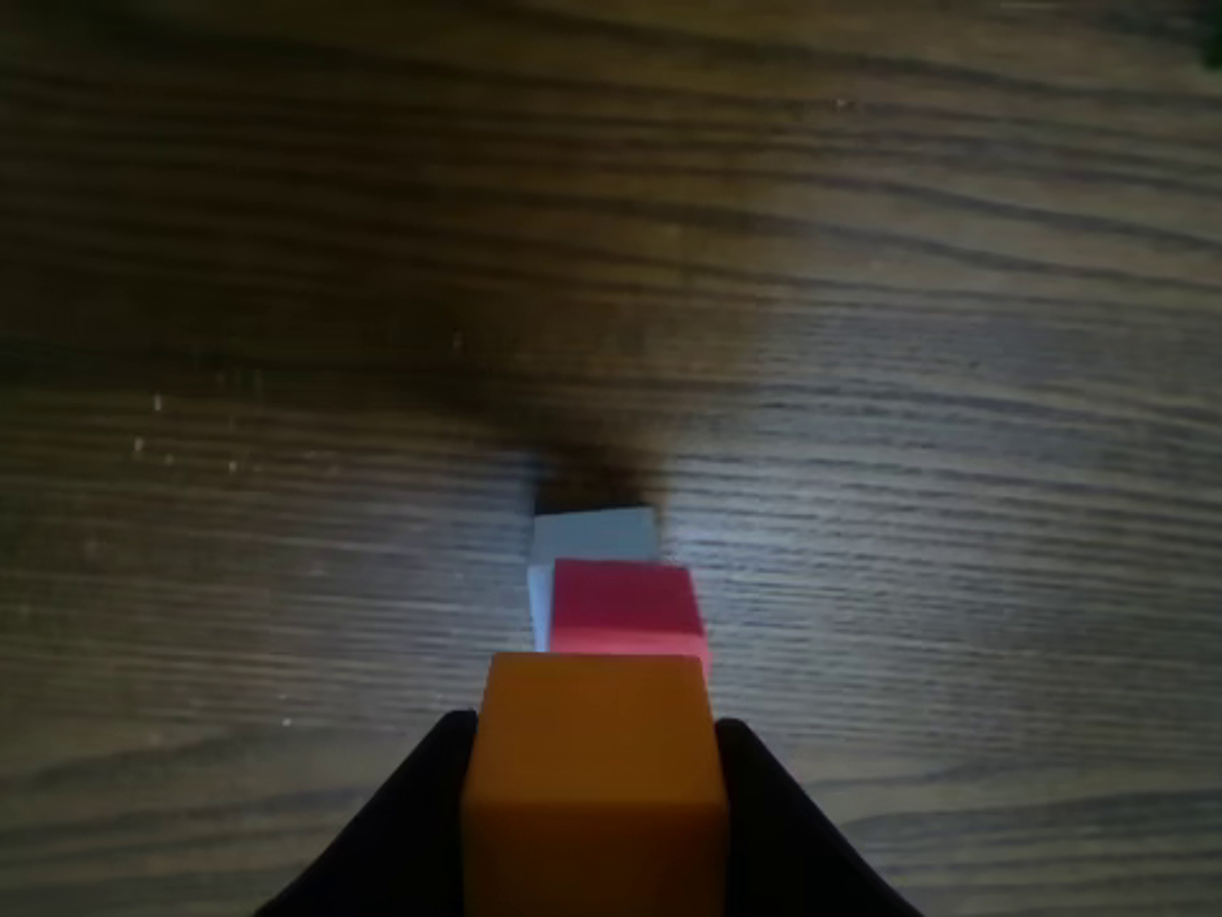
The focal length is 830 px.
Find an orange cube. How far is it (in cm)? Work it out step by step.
Location: (591, 806)
Edge pixels: (467, 785), (721, 785)
Apparent size = 721 - 467 = 254 px
True size: about 2.4 cm
Depth = focal length * true size / apparent size = 830 * 2.4 / 254 = 7.8 cm
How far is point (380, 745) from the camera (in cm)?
19.8
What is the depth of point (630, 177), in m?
0.16
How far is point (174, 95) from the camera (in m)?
0.16
